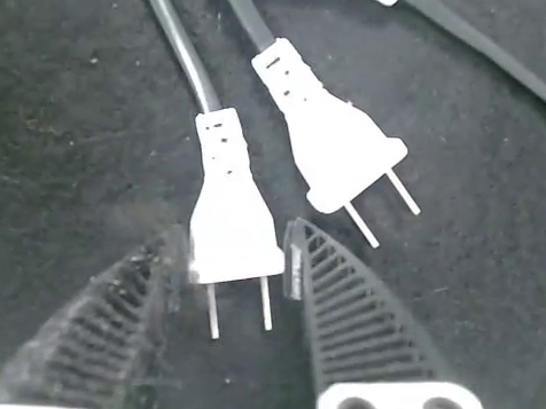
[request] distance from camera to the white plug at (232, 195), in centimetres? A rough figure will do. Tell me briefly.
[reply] About 12 centimeters.
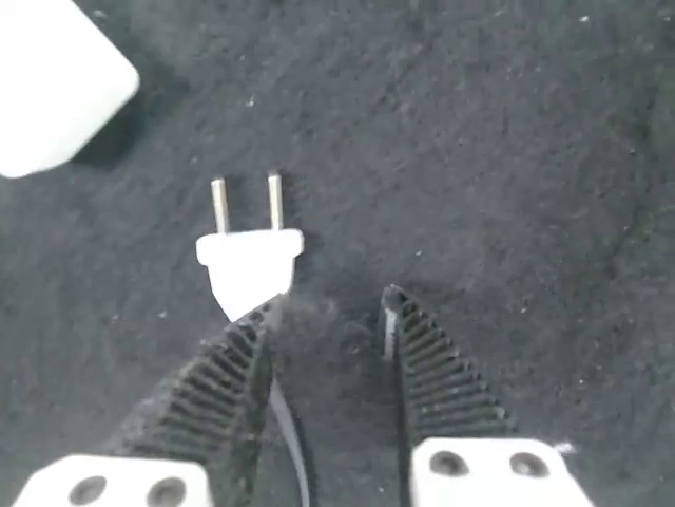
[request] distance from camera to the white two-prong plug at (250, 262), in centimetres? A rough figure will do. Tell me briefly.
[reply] About 12 centimeters.
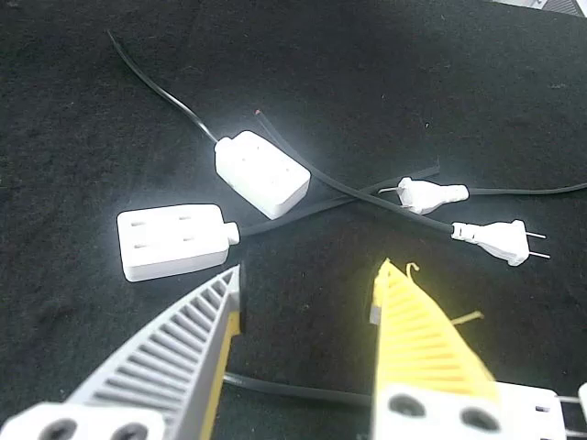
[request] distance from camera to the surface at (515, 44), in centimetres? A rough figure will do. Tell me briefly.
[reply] About 34 centimeters.
